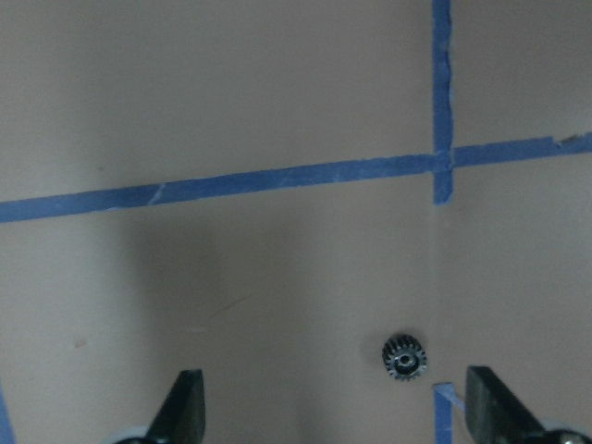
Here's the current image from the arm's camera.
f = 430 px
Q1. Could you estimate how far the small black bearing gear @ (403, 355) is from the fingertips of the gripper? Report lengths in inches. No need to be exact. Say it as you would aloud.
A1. three inches

